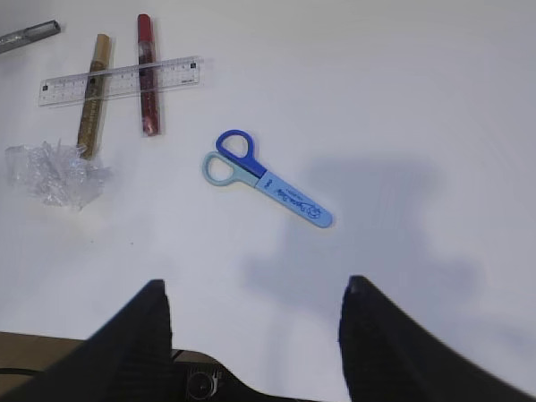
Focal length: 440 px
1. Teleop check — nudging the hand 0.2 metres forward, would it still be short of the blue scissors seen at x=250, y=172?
Yep
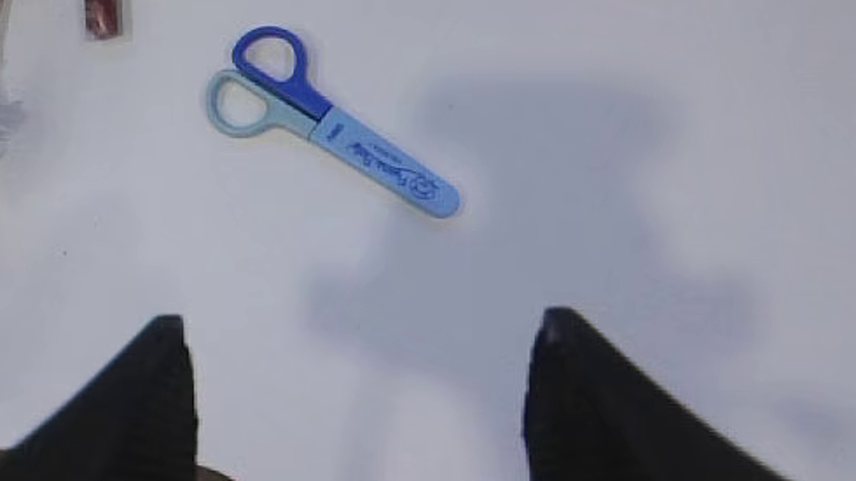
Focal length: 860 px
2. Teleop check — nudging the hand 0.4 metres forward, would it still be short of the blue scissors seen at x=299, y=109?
Nope
